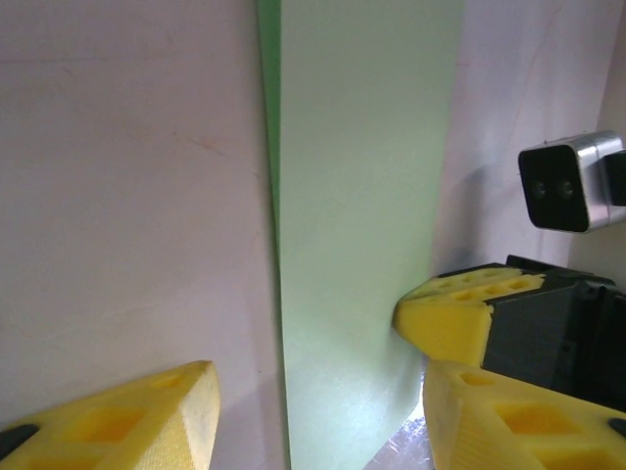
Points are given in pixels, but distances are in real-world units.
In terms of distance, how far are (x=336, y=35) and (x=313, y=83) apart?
0.016 metres

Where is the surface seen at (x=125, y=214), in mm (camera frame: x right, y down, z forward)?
(-38, -4, 81)

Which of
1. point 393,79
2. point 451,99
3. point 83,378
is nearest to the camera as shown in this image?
point 83,378

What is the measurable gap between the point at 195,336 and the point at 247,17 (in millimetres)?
78

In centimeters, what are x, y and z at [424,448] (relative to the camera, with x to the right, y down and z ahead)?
(7.3, 14.0, 26.2)

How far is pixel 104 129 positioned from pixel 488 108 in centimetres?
19.5

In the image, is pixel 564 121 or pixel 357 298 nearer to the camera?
pixel 357 298

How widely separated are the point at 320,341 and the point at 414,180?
0.251ft

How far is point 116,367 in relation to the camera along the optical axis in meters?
0.088

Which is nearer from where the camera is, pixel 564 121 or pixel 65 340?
pixel 65 340

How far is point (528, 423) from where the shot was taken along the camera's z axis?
0.238 ft

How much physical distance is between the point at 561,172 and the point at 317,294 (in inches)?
5.10

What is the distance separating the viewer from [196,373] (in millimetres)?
84

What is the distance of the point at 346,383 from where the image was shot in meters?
0.165

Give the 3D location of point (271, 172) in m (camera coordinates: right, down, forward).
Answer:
(-0.011, -0.017, 0.108)

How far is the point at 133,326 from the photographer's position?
0.290 feet

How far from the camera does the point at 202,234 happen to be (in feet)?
0.316

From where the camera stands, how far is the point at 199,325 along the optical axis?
0.102 meters

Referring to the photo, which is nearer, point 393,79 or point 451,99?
point 393,79

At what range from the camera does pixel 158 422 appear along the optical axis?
2.58 inches

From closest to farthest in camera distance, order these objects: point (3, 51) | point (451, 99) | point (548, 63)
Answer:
point (3, 51)
point (451, 99)
point (548, 63)

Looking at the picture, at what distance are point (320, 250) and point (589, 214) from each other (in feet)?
0.414

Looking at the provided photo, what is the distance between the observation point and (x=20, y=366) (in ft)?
0.241
